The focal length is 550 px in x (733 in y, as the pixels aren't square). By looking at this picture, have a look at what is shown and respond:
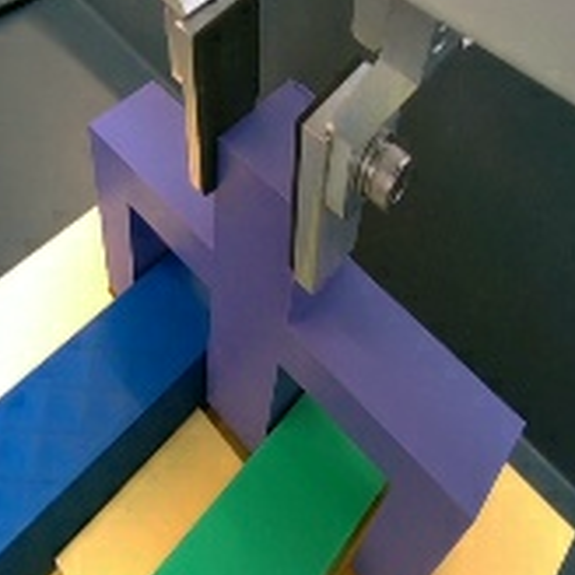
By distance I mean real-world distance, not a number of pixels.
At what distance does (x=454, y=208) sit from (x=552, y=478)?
118 mm

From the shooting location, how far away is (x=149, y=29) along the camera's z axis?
0.401m

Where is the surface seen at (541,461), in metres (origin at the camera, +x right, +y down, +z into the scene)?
(0.134, 0.069, 0.298)

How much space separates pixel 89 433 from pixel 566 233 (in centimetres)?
22.2

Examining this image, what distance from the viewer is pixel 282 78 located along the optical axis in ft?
1.128

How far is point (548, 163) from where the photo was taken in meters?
0.264

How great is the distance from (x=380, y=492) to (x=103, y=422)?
0.317ft

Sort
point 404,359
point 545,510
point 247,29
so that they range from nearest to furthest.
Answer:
1. point 247,29
2. point 404,359
3. point 545,510

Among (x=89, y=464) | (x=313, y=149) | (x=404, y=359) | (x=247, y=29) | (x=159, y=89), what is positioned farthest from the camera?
(x=159, y=89)

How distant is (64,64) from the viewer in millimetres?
401

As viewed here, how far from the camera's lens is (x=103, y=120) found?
7.44 inches

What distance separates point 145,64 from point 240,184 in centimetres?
30.5

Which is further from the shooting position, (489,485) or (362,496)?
(362,496)

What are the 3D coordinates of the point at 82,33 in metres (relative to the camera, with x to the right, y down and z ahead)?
(-0.162, -0.150, 0.423)

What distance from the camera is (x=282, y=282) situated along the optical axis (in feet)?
0.487

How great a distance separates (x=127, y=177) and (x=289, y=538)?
0.345ft

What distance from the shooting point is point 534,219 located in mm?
274

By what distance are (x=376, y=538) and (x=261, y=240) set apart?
81 mm

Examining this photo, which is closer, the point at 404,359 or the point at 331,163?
the point at 331,163

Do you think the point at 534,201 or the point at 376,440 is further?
the point at 534,201

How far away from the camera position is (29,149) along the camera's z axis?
35.5 cm

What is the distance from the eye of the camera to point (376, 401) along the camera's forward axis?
0.486 ft

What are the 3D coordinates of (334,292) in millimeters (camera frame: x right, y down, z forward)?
(14, 1, 165)
